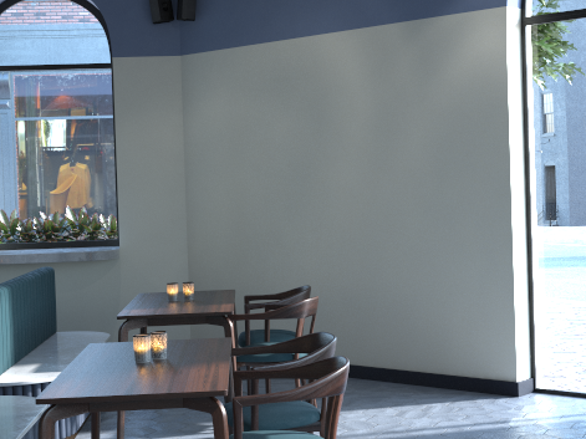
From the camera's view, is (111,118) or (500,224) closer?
(500,224)

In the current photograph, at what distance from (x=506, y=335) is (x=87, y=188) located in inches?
173

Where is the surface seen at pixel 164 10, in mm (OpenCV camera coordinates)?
(-1110, -1814, 9579)

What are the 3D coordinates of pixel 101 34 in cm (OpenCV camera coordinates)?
(-176, -171, 1018)

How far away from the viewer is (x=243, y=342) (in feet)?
24.7

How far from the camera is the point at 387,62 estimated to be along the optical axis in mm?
8192

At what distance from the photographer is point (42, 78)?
10165 millimetres

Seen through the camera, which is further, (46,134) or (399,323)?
(46,134)

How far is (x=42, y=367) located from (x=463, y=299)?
2954 mm

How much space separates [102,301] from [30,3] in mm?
2828

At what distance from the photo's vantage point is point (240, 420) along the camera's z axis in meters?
4.17

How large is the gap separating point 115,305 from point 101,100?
1.92 metres

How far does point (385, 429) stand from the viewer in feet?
22.0

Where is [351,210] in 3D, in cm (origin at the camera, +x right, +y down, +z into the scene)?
(45, -7, 849)

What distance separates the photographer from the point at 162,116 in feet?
31.9

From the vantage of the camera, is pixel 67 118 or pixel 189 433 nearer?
pixel 189 433

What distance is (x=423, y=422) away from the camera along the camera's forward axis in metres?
6.88

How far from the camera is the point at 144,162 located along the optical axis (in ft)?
31.9

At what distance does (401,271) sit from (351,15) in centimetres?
199

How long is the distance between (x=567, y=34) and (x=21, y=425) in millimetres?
4461

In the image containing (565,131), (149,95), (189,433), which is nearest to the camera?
(189,433)

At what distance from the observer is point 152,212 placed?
9.75 meters

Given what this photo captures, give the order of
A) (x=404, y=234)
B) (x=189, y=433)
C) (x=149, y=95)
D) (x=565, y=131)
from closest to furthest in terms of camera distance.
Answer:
1. (x=189, y=433)
2. (x=565, y=131)
3. (x=404, y=234)
4. (x=149, y=95)
